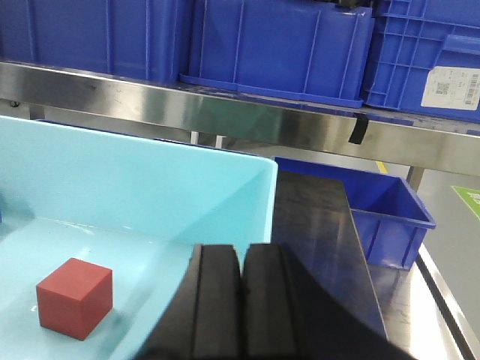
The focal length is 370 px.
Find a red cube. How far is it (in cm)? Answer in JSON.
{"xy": [75, 298], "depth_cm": 23.5}
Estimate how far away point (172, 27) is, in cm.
63.0
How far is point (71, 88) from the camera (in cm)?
57.5
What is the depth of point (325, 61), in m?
0.71
